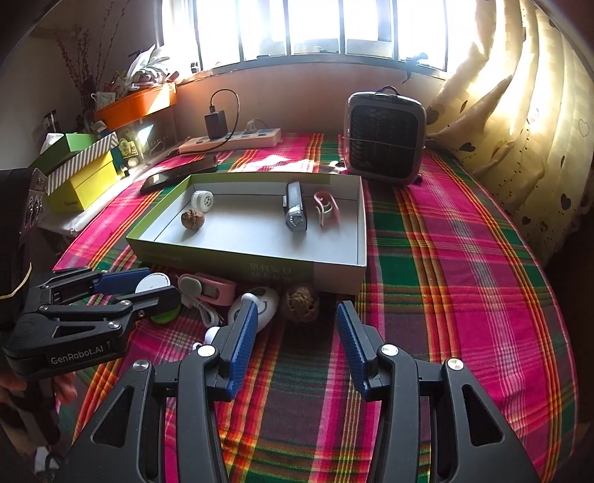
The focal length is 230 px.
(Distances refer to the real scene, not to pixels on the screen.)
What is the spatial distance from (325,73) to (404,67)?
0.206m

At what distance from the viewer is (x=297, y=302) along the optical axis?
152 mm

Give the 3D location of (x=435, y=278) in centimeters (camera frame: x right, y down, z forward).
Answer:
(13.3, 2.7, 18.6)

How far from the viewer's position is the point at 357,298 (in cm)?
18.0

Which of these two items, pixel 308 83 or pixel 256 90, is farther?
pixel 256 90

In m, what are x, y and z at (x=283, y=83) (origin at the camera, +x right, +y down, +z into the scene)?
(-0.030, -0.440, 0.491)

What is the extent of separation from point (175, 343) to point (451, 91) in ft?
2.161

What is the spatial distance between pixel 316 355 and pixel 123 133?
75.3 cm

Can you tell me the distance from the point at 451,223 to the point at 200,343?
308 millimetres

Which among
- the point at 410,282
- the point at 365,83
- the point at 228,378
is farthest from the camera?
the point at 365,83

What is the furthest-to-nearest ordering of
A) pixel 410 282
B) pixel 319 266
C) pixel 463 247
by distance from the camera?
pixel 463 247
pixel 410 282
pixel 319 266

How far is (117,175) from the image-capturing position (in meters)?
0.462

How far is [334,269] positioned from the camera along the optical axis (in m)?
0.161

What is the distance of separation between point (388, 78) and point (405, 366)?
0.612m

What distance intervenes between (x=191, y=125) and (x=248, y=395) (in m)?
0.757

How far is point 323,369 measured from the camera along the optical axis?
0.139m

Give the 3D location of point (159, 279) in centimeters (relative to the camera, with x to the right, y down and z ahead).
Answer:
(-11.2, 2.5, 16.4)

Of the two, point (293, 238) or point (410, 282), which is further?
point (293, 238)

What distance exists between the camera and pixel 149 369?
61 millimetres

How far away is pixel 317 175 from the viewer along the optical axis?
0.267 metres

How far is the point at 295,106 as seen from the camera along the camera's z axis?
528mm

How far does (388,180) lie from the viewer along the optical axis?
30.4 cm
